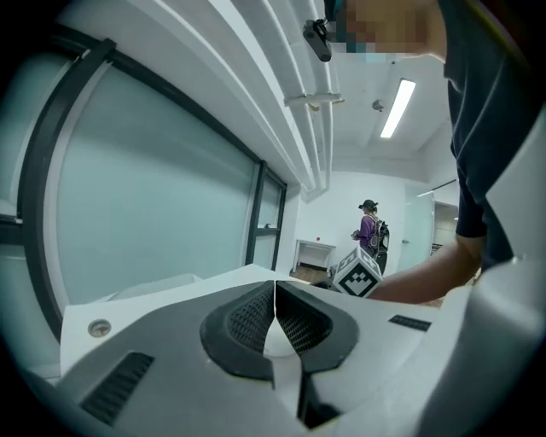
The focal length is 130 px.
**Which one's further back, the surface at (235, 197) or the surface at (177, 146)?**
The surface at (235, 197)

**What's the distance to the surface at (270, 201) from the camera position (meters)? Round it.**
2.0 metres

**From the camera's point of view, which is nearer: the surface at (342, 148) or the surface at (367, 122)?**
The surface at (367, 122)

**Please identify which of the surface at (303, 242) and the surface at (252, 187) is nearest the camera.**
The surface at (252, 187)

**In the actual world, the surface at (252, 187) is how far from the surface at (342, 148) (meters)? Round it.**
3.0 metres

**How far do you reckon the surface at (303, 242) is from the surface at (177, 146) (meters)? Round it.**
2.6 metres

**Estimate the true distance between the surface at (235, 197) and the surface at (367, 122). (in meters) Round it.**
3.1 metres

